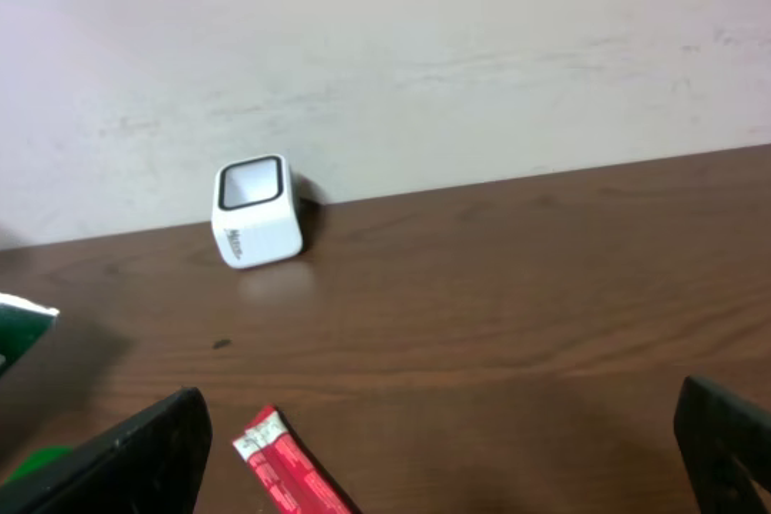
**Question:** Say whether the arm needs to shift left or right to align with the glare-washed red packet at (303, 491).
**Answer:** left

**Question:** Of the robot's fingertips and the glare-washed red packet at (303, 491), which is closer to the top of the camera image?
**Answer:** the robot's fingertips

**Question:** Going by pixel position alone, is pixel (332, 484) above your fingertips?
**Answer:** no

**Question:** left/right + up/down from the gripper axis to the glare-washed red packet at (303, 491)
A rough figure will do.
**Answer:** left: 7cm / down: 15cm

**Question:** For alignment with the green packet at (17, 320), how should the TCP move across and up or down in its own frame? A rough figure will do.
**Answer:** left: 27cm / down: 9cm

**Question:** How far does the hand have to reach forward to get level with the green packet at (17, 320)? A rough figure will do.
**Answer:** roughly 18cm

